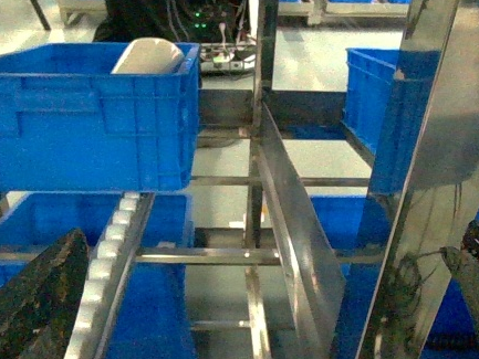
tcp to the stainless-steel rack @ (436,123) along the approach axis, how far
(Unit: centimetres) 8.1cm
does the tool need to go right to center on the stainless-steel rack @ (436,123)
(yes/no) Yes
